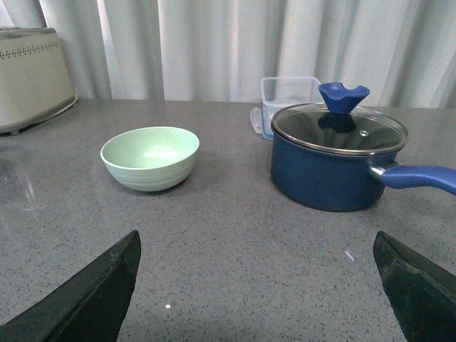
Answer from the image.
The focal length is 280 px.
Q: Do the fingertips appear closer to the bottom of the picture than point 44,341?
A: No.
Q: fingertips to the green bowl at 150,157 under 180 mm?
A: No.
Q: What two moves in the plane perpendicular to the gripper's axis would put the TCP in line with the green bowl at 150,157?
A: 133 mm to the left / 135 mm down.
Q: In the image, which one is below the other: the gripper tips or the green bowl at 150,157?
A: The gripper tips.
